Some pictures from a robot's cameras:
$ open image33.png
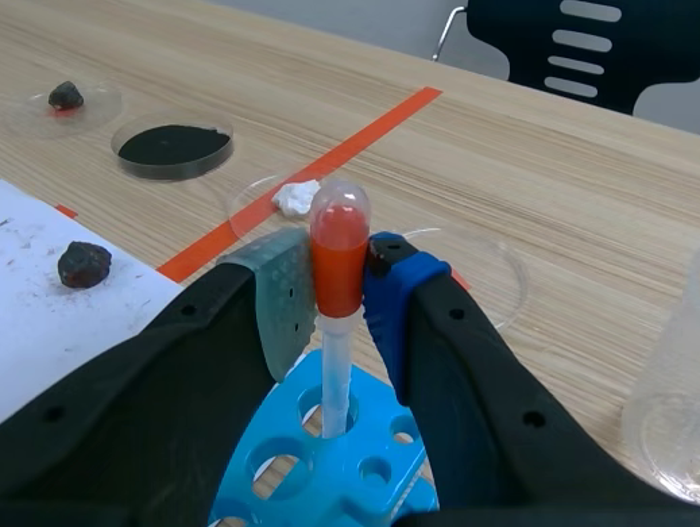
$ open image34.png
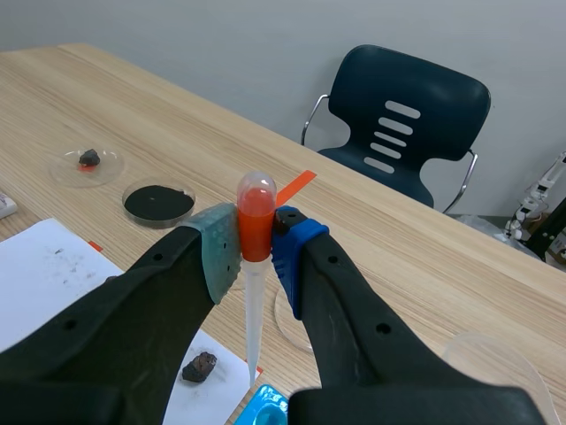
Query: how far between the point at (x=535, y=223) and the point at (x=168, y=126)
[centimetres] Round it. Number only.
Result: 183
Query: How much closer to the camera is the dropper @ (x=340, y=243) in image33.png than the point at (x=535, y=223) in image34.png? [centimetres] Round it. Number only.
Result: 159
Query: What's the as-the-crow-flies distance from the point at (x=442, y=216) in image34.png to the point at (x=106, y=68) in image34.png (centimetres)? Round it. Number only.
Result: 71
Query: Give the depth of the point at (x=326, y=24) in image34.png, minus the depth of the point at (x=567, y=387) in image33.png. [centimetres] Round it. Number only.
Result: 80
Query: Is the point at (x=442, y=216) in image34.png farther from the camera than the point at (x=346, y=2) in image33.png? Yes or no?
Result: No
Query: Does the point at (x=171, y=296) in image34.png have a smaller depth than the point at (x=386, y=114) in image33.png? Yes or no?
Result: Yes
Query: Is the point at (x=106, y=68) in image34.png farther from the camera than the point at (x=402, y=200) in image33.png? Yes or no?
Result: Yes
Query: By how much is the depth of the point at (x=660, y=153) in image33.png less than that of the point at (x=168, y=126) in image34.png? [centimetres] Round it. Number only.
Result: 17
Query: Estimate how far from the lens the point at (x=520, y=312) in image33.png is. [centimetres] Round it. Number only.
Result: 29
